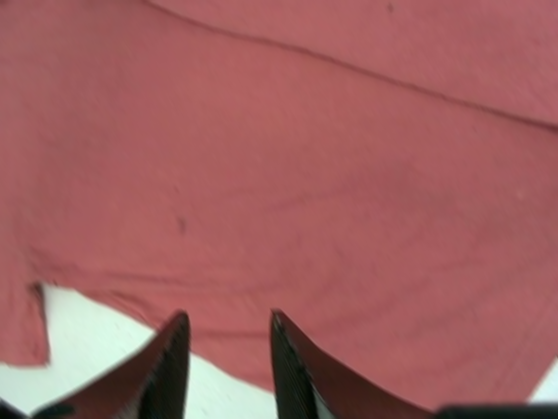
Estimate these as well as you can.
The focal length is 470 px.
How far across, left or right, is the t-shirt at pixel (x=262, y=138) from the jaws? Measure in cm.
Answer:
right: 2.0
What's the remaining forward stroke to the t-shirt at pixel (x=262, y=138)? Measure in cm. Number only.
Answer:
19.8
